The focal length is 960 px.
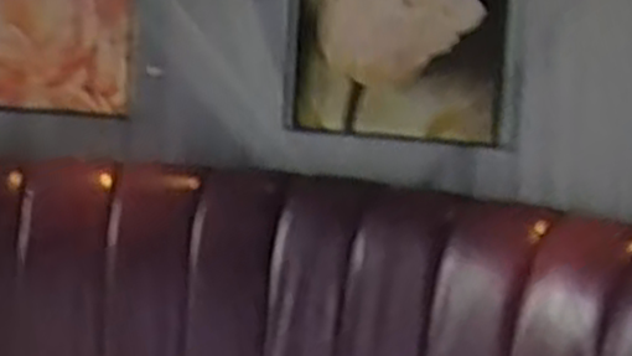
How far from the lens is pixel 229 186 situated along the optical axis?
6.582 ft

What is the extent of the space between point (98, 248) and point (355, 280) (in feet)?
1.87

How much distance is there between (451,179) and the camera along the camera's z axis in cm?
186.7

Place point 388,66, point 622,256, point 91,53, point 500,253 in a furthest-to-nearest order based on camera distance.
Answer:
point 91,53
point 388,66
point 500,253
point 622,256

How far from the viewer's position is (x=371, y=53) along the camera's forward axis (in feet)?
6.22

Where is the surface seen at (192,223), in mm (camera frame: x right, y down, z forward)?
(-255, 95, 1997)

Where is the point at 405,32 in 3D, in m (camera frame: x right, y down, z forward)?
(0.174, -0.280, 1.847)

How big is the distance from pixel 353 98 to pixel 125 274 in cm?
60.8

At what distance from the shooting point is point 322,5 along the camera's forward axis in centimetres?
191.9

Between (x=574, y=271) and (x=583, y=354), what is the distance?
0.432 feet

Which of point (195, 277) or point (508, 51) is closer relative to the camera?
point (508, 51)

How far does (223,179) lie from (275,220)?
6.81 inches

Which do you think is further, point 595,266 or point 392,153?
point 392,153

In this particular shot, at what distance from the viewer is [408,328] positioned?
178.0 centimetres

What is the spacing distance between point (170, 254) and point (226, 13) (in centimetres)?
51.9

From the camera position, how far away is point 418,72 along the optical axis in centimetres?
185.8

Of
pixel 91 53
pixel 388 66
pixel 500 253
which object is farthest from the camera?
pixel 91 53

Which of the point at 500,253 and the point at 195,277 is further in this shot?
the point at 195,277

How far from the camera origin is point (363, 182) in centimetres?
196.5

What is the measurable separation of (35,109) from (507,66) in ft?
3.55

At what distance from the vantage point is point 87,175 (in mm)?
2025

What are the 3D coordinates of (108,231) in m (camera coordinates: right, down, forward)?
(-0.438, 0.112, 2.039)

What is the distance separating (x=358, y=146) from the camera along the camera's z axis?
1954 mm
